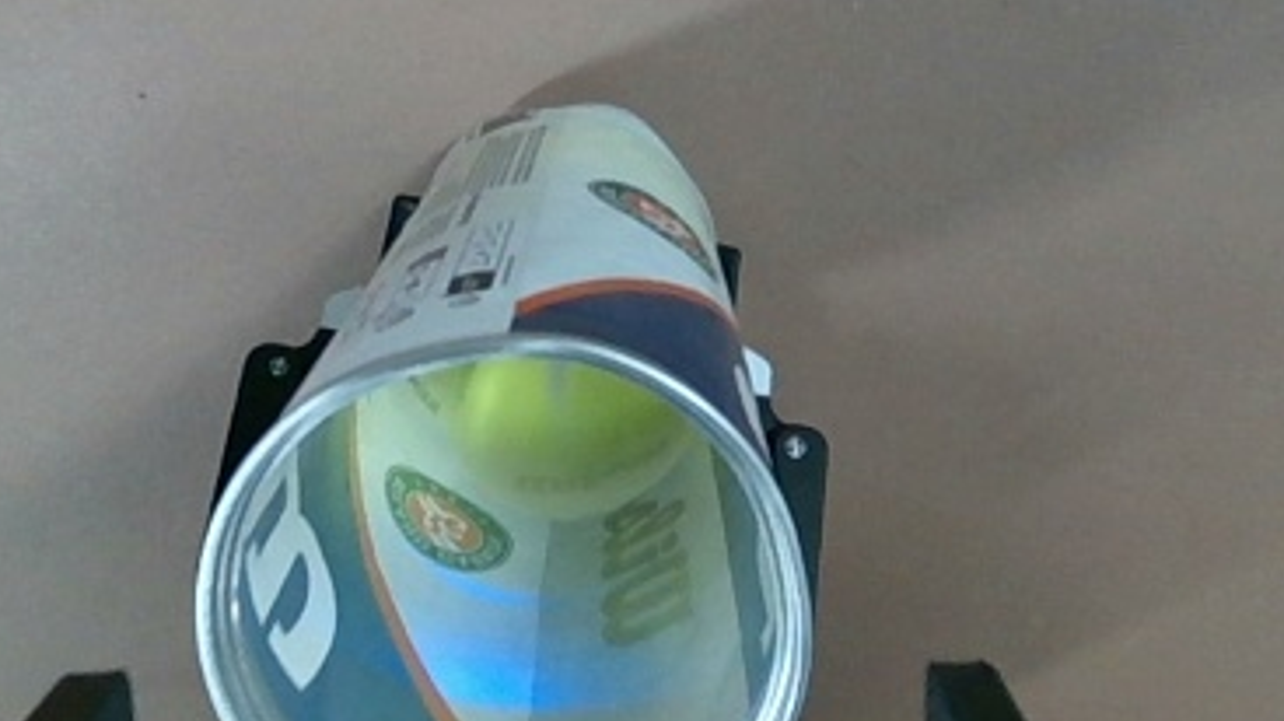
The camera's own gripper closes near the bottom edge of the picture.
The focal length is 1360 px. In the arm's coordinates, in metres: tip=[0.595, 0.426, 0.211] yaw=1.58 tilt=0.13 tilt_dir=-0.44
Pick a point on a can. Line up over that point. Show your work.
Can: at (502, 586)
Spot straight below the gripper: (620, 237)
Offset right in the image ≈ -0.011 m
Offset up in the image ≈ -0.012 m
Image right, in the arm's axes = (cos(yaw), sin(yaw)) = (cos(1.58), sin(1.58)) = (-0.009, 1.000)
Image up, in the arm's axes = (-sin(yaw), cos(yaw)) = (-1.000, -0.009)
Move = offset right × image right + offset up × image up = -0.011 × (-0.009, 1.000) + (-0.012) × (-1.000, -0.009) = (0.012, -0.011) m
New position = tip + move = (0.595, 0.426) + (0.012, -0.011) = (0.607, 0.415) m
Distance to move = √(0.012² + (-0.011)²) = 0.016 m
Lined up already (within 0.02 m)? 0.016 < 0.02, so yes
